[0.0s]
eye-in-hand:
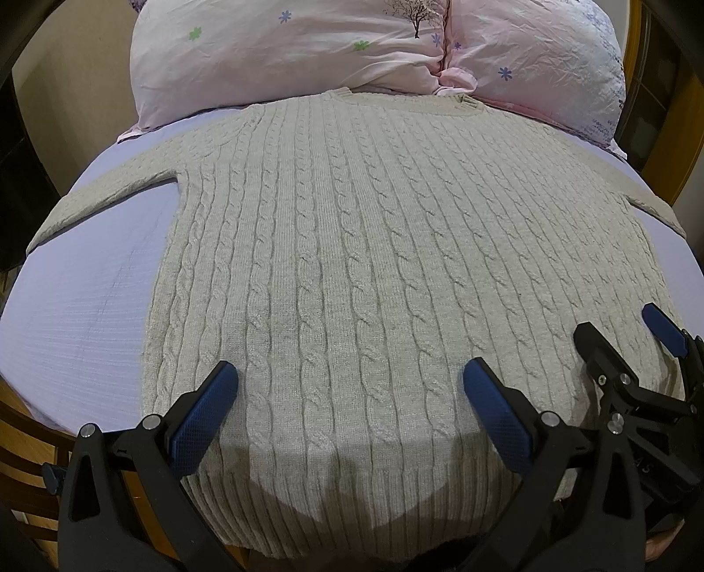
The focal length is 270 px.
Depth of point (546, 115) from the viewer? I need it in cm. 31.3
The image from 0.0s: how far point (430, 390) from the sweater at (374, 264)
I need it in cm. 6.7
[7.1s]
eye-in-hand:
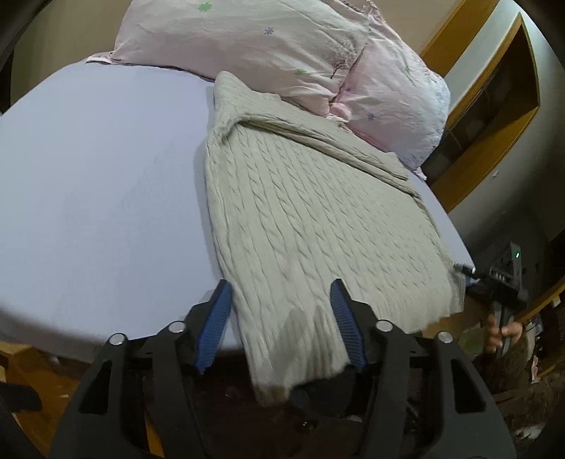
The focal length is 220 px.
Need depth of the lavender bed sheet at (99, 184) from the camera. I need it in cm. 11.0
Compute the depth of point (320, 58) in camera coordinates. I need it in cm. 35.0
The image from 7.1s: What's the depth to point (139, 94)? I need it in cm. 18.8
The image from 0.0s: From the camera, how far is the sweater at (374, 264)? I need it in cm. 13.7
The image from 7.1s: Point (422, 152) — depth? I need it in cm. 57.3
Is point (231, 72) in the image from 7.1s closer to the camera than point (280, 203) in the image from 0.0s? No
